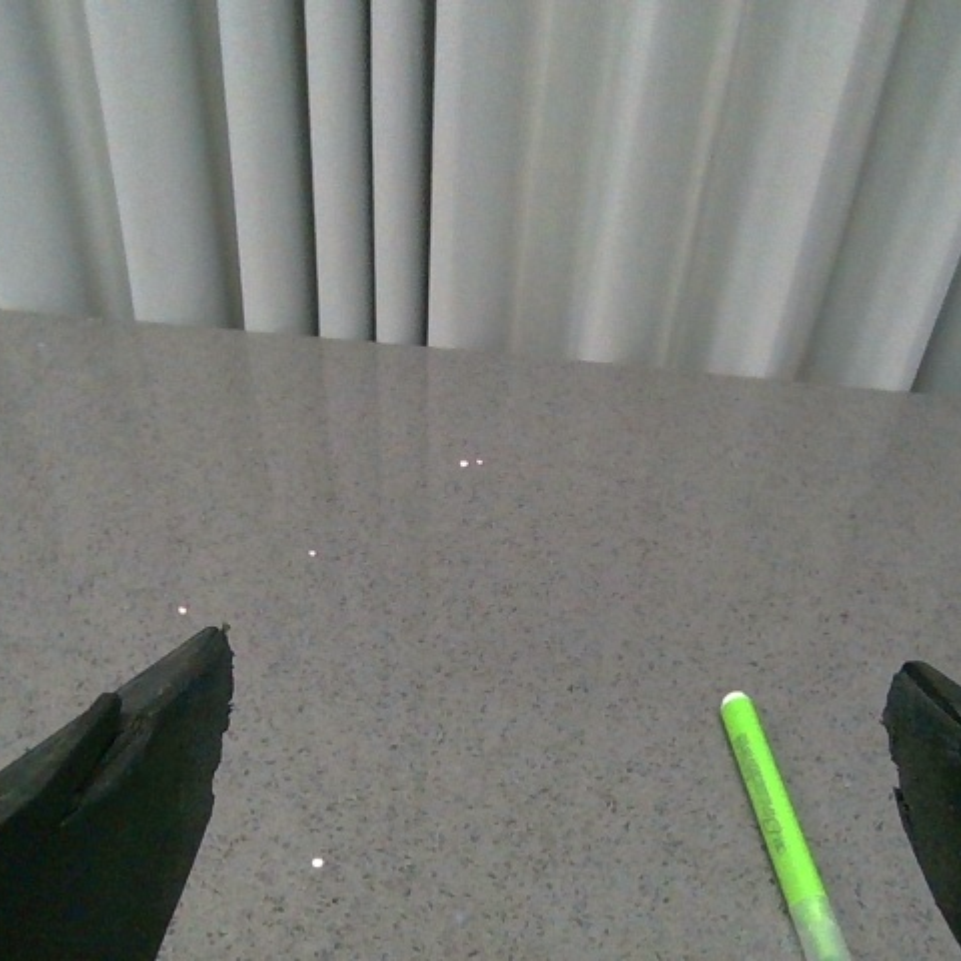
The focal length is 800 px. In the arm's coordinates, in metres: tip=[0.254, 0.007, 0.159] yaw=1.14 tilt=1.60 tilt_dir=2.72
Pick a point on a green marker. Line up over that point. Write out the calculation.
Green marker: pixel (789, 869)
Going straight down, the gripper lands: below the image
Error right in the image ≈ 0.115 m
Error up in the image ≈ 0.121 m
Image right, in the arm's axes = (cos(yaw), sin(yaw)) = (cos(1.14), sin(1.14)) = (0.418, 0.909)
Image up, in the arm's axes = (-sin(yaw), cos(yaw)) = (-0.909, 0.418)
Move = error right × image right + error up × image up = 0.115 × (0.418, 0.909) + 0.121 × (-0.909, 0.418) = (-0.062, 0.155) m
Target = tip + move = (0.254, 0.007) + (-0.062, 0.155) = (0.192, 0.162) m
Distance to move = √((-0.062)² + 0.155²) = 0.167 m
Lined up before the move (within 0.02 m)? 0.167 ≥ 0.02, so no
